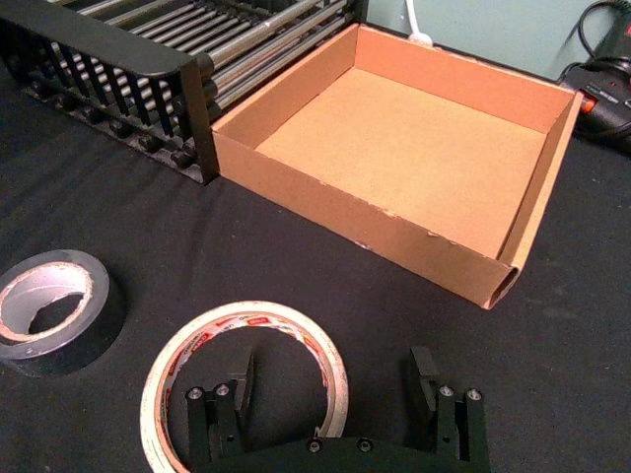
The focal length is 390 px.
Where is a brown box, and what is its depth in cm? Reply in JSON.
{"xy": [421, 152], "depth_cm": 30.1}
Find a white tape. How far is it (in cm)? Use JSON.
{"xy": [252, 314], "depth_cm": 20.4}
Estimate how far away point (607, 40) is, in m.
0.32
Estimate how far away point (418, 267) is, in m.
0.23
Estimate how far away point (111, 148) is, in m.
0.29
